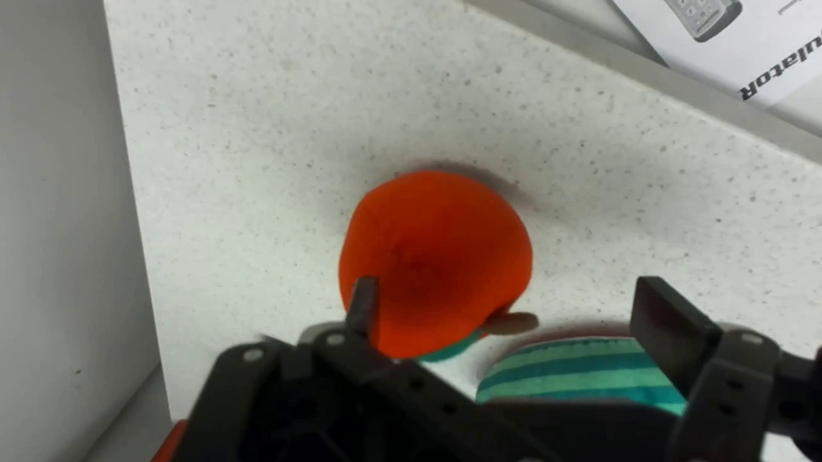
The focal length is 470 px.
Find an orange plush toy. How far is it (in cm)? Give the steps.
Pixel: (438, 235)
Endpoints: (342, 298), (519, 218)
Apparent size = sqrt((519 - 342)**2 + (298 - 218)**2) = 194 px
Actual size ~ 8.0 cm
Depth = focal length * actual size / apparent size = 470 * 8.0 / 194 = 19.4 cm
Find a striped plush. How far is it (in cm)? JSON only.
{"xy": [600, 367], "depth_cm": 22.4}
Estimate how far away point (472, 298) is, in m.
0.181
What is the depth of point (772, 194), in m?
0.175
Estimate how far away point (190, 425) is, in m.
0.087
